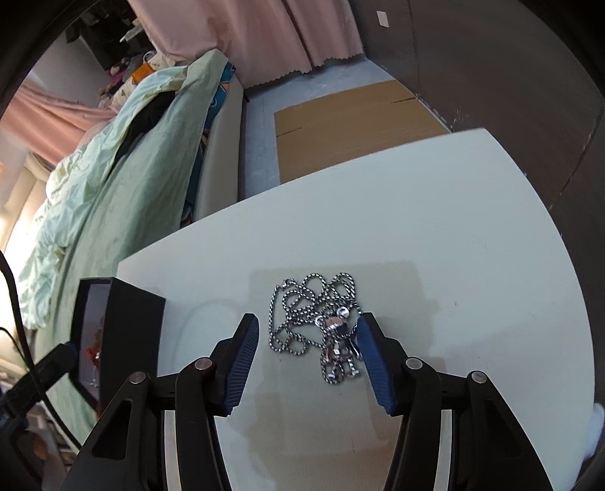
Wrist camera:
Prompt: What's the distance to point column 278, row 165 from the camera position? [meters] Round it. Format: JSON
Response: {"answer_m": 0.84}

Prompt: Distance of point column 302, row 342 from camera < 0.25 m? Format: JSON
Response: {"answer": true}

Prompt: How far into the scene is point column 476, row 158, counting from the camera? [meters] Round it. Format: JSON
Response: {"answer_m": 0.13}

Prompt: Give the depth of point column 438, row 208 relative to the camera. [meters] Round it. Format: JSON
Response: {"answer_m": 0.13}

Prompt: Check which of point column 331, row 359 and point column 436, row 99 is farther from the camera. Format: JSON
Response: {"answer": "point column 436, row 99"}

Prompt: please estimate depth for point column 311, row 315
[meters] Round it. Format: JSON
Response: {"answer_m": 0.13}

